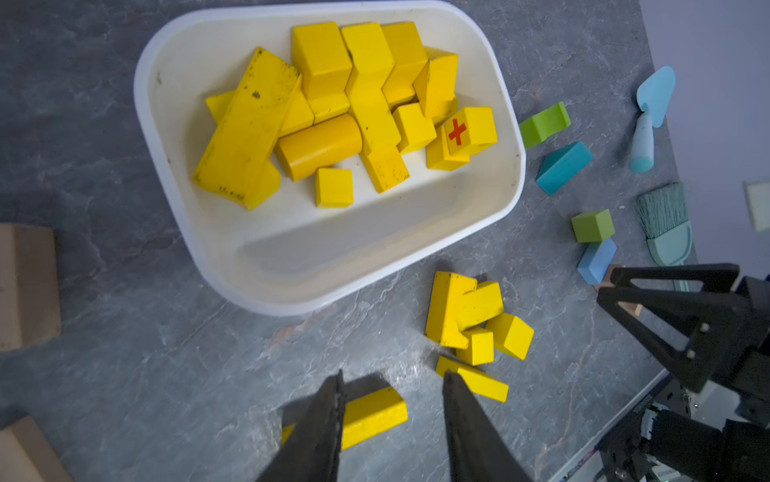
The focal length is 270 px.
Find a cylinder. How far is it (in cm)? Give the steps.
Position in the image: (318, 146)
Edge pixels: (281, 162), (359, 130)
Apparent span = sqrt((359 - 281)^2 + (162 - 130)^2) = 84 px
True span: about 6.3 cm
Distance = focal length * true span / apparent span = 270 * 6.3 / 84 = 20.2 cm
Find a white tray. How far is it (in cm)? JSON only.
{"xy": [292, 259], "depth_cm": 21.2}
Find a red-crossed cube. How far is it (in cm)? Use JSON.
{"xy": [470, 129], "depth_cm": 21.5}
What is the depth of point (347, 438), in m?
0.19
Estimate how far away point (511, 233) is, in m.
0.30
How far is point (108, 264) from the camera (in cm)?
17.2
